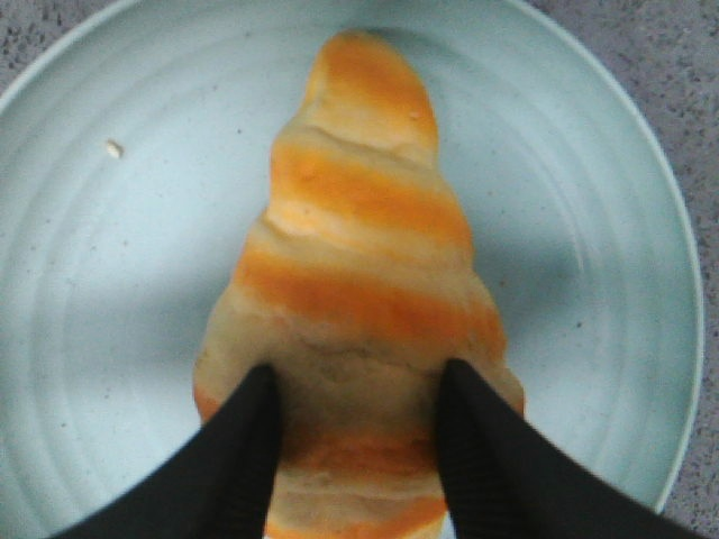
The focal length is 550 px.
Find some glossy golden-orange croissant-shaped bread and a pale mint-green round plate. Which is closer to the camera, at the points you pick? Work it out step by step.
Glossy golden-orange croissant-shaped bread: pixel (355, 291), depth ≈ 10.9 cm
Pale mint-green round plate: pixel (120, 247), depth ≈ 14.5 cm
Comparison: 10.9 < 14.5
Answer: glossy golden-orange croissant-shaped bread
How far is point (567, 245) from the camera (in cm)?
17.5
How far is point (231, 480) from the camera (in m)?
0.076
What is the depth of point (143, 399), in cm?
14.9
